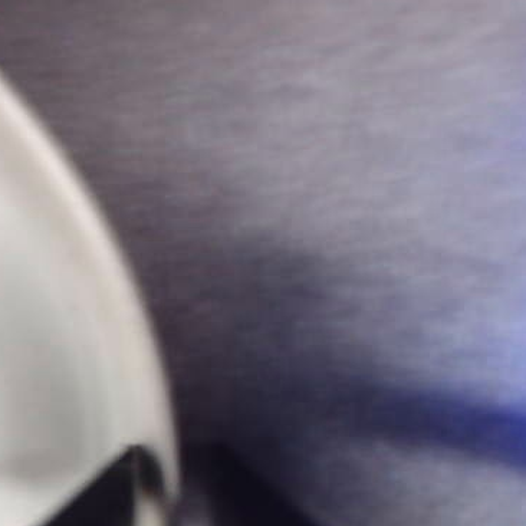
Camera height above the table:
12.1 cm
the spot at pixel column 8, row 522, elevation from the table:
1.8 cm
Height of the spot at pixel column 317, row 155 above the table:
0.0 cm
